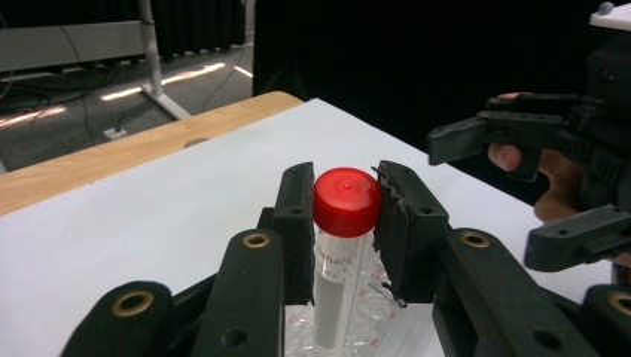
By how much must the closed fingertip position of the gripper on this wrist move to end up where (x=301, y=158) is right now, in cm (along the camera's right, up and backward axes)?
(-3.0, 3.7, -34.7)

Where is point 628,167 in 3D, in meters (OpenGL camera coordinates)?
(0.159, 0.006, -0.164)

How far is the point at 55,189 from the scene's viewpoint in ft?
1.211

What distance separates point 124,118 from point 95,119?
0.116 meters

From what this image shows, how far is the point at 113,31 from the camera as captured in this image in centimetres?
143.6

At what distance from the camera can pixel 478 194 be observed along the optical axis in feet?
1.502

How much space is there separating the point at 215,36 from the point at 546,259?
2.555 metres

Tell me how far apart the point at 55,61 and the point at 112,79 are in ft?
1.551

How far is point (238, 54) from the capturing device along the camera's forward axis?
2.428 metres

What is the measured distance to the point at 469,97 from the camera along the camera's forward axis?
949 millimetres

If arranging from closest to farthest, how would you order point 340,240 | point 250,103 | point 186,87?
point 340,240 → point 250,103 → point 186,87

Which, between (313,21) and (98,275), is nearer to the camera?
(98,275)

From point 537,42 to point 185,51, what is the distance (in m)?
2.112

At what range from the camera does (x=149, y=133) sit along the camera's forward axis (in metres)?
0.483

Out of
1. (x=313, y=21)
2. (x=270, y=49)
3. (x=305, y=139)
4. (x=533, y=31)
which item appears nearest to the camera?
(x=305, y=139)

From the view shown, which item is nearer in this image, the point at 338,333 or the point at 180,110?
the point at 338,333

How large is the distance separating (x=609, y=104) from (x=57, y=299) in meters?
0.411

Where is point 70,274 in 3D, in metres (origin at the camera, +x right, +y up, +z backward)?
(-0.209, -0.081, -0.273)

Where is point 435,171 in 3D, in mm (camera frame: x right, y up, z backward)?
(179, 11, -484)

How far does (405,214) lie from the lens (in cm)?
7.4

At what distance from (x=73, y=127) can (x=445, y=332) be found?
1.776 metres

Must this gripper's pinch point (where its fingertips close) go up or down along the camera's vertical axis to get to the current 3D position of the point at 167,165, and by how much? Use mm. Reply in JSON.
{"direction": "up", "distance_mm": 24}

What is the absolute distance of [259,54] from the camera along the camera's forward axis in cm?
147.9

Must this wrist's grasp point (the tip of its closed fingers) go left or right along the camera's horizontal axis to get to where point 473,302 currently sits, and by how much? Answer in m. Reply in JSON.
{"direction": "right", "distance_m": 0.018}

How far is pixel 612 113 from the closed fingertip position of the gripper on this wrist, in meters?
0.185

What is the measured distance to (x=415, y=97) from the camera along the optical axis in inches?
42.80
